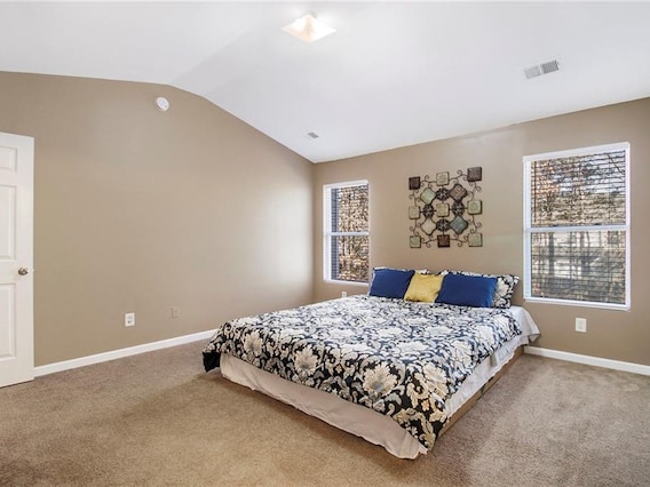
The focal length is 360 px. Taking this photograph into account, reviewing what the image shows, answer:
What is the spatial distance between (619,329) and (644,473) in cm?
177

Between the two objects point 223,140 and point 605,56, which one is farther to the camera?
point 223,140

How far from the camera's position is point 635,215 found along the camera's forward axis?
309 cm

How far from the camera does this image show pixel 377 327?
9.38 ft

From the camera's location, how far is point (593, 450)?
1.97 m

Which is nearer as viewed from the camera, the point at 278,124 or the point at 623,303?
the point at 623,303

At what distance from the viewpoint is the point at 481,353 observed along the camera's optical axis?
2.47 metres

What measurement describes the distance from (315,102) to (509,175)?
222cm

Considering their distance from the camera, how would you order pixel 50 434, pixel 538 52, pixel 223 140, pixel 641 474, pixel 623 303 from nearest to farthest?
pixel 641 474 → pixel 50 434 → pixel 538 52 → pixel 623 303 → pixel 223 140

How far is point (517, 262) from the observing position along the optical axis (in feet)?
12.2

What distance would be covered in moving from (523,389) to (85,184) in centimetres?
418

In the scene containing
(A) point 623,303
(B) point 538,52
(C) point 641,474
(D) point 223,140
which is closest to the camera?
(C) point 641,474

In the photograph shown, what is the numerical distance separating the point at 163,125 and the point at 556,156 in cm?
407

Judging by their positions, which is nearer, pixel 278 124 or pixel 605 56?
pixel 605 56

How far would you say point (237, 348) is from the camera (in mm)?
2884

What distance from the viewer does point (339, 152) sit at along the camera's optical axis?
512 centimetres

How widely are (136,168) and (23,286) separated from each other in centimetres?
144

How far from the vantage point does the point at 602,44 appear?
2.49 metres

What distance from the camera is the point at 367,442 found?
209 cm

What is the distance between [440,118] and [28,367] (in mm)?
4450

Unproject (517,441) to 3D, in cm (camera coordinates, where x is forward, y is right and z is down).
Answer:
(207, 112, 115)

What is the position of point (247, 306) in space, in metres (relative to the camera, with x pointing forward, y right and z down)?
(4.74, -0.99, 0.82)

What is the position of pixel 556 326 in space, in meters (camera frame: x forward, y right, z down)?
(3.49, 2.28, 0.81)
